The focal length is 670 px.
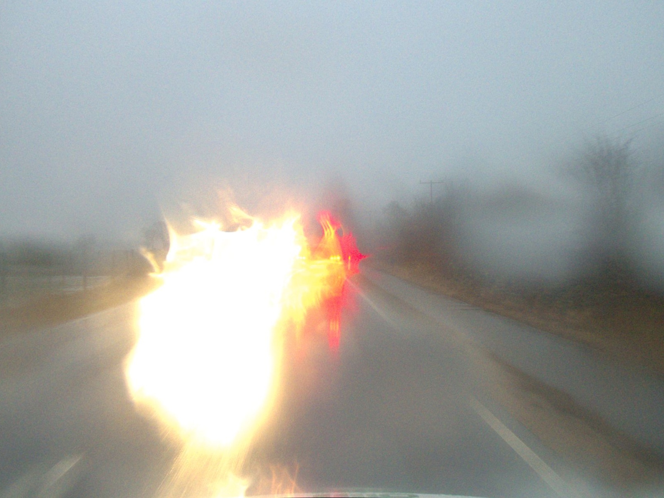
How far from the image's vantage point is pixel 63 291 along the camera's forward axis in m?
25.1

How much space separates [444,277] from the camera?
31573 mm

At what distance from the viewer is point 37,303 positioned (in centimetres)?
2239

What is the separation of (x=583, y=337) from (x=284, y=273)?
1049cm

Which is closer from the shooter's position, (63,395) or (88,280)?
(63,395)

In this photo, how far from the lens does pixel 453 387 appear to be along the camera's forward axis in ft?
25.1

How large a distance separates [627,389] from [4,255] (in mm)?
18429

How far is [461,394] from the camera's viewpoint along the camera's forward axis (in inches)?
283

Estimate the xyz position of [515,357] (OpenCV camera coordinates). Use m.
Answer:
(2.88, 1.63, 10.51)

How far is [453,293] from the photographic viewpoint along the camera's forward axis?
80.2 ft

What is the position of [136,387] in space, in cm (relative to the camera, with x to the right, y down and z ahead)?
(-211, 143, 725)

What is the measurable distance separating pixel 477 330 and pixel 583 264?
4.89 metres

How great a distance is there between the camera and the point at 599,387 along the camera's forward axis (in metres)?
8.29

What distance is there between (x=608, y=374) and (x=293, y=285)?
13.0 meters

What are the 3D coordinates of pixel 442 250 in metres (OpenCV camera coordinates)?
(5.51, 0.07, 33.48)

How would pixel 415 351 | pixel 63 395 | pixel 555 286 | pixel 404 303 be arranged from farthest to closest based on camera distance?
1. pixel 404 303
2. pixel 555 286
3. pixel 415 351
4. pixel 63 395

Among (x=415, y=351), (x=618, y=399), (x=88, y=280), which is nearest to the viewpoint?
(x=618, y=399)

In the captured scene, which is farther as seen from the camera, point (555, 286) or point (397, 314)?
point (555, 286)

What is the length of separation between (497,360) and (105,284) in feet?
77.8

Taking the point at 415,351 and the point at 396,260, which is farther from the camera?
the point at 396,260

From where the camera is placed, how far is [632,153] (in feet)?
81.6

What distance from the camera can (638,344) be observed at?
12.1 metres

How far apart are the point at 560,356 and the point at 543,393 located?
3048 mm
